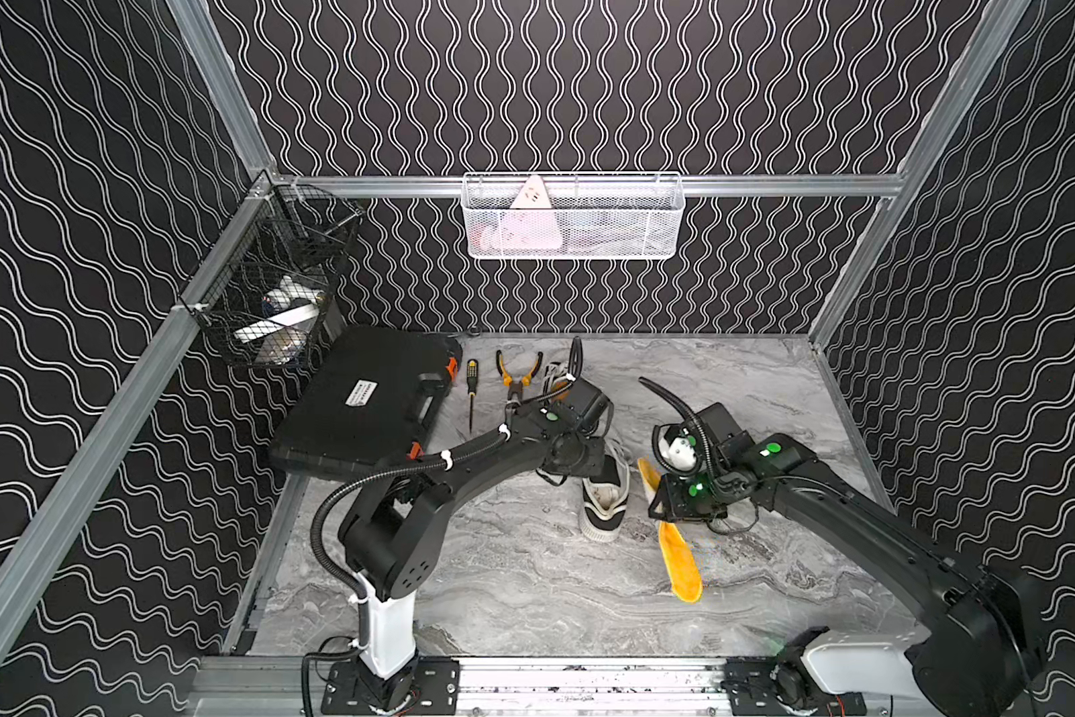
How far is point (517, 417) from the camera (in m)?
0.651
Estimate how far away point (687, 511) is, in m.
0.709
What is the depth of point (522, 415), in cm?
65.9
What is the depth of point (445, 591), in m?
0.851
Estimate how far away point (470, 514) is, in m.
0.940
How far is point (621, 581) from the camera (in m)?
0.864
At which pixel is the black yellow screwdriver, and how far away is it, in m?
(472, 364), 1.135 m
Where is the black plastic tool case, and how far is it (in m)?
(365, 409), 1.020 m
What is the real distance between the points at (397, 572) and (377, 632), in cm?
14.2
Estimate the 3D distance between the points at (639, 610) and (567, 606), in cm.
12.1
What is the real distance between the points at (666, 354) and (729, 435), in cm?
58.7
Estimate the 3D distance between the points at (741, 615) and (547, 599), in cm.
32.4
